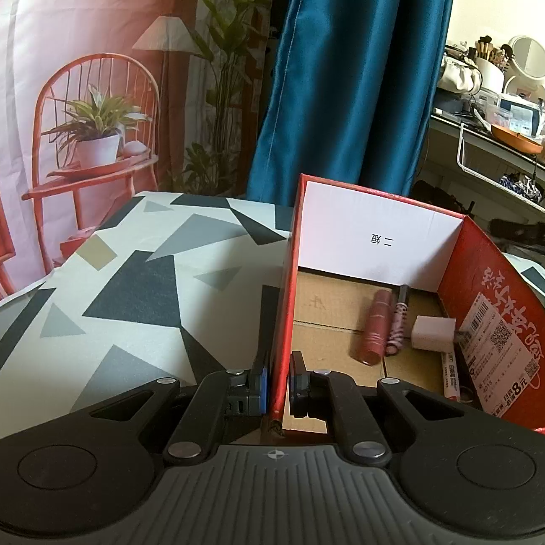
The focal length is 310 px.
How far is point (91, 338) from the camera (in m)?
0.270
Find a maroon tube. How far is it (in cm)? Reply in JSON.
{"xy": [377, 328], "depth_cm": 31.4}
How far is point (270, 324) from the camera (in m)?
0.333
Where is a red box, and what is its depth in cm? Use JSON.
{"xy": [444, 254], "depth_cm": 38.1}
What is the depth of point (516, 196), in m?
0.598
